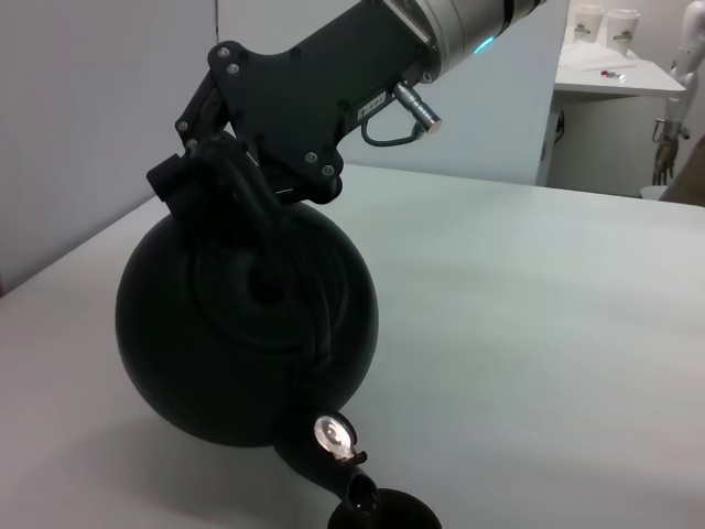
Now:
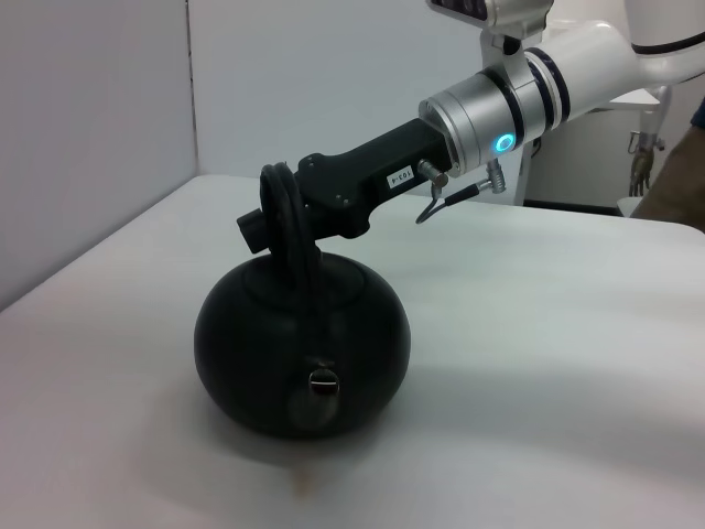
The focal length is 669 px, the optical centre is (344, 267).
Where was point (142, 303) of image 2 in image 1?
hidden
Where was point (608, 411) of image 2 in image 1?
[618, 383]
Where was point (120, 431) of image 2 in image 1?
hidden
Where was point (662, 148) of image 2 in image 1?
[687, 137]
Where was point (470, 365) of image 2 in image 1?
[484, 336]
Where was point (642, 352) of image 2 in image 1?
[655, 328]
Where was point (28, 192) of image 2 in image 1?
[59, 162]
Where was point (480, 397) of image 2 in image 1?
[493, 366]
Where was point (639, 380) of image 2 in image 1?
[650, 355]
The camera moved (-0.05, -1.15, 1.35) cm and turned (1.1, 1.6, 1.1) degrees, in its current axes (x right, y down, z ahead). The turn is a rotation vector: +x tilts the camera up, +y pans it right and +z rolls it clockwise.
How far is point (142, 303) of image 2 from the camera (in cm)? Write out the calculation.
Same point in image 1: hidden, so can't triangulate
Depth by eye ≈ 54.3 cm
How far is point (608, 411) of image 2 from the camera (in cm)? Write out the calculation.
Same point in image 1: (618, 383)
Lens distortion: small
Corrected for the turn = (618, 383) rotated by (-1.1, -1.6, -1.1) degrees = (600, 390)
Disparity in y = 390 - 411 = -21 px
Pixels from centre = 390 - 267 = 123 px
Depth = (focal length · move down - pixels from centre · move ahead) / disparity = (669 · (-1.15) - 123 · 1.35) / (-21) = (-769.35 - 166.05) / (-21) = -935.4 / (-21) = 44.5 cm
